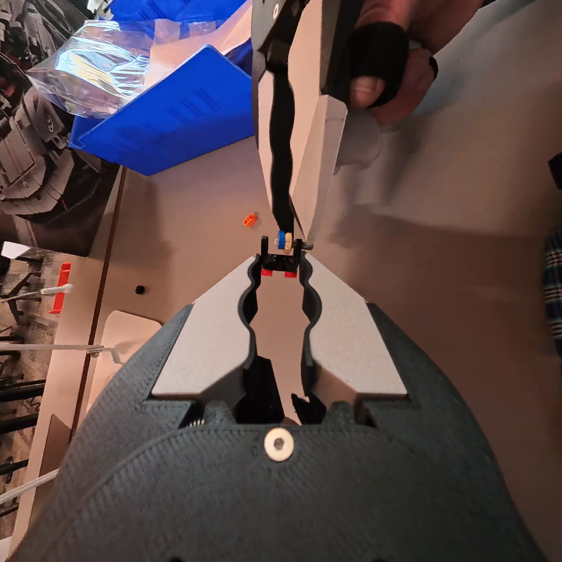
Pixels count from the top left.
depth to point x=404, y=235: 0.184 m.
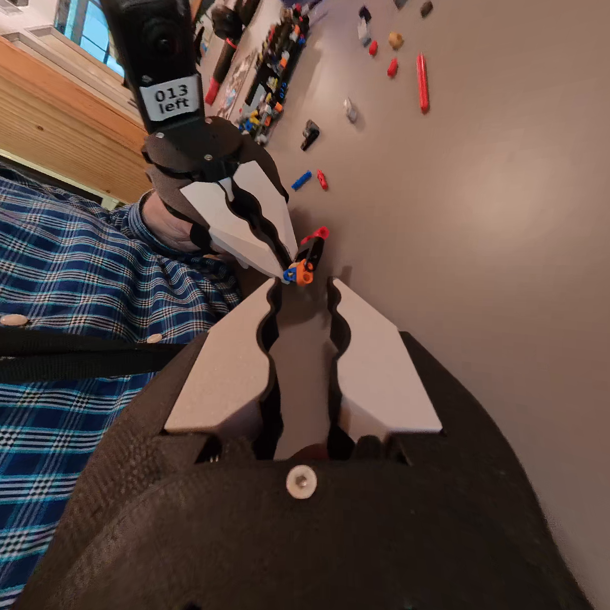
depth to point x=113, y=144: 0.645 m.
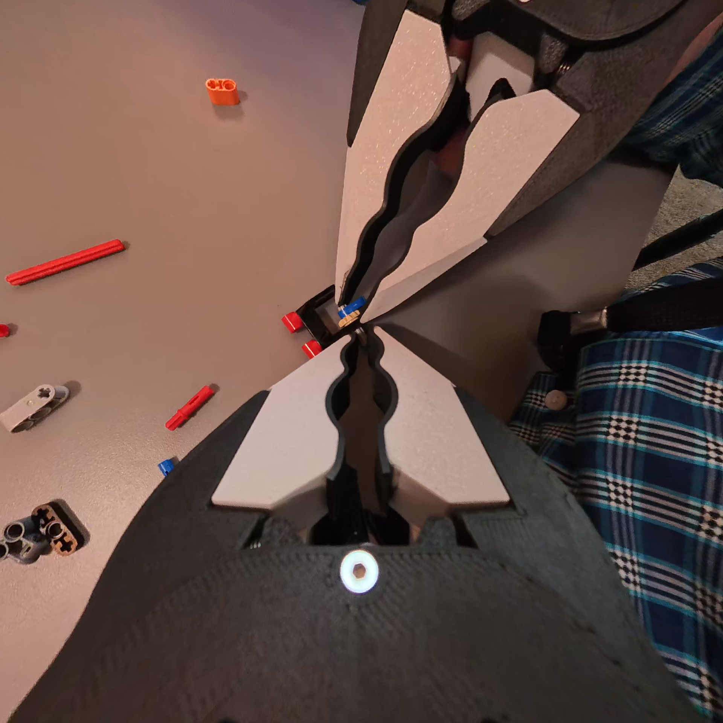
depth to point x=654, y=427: 0.093 m.
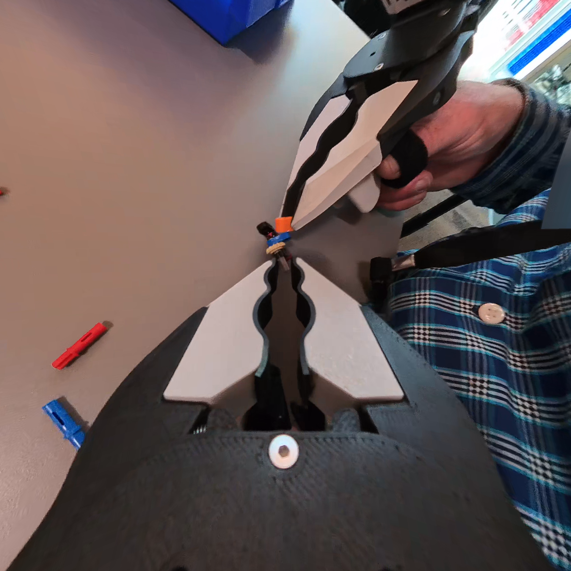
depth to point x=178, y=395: 0.064 m.
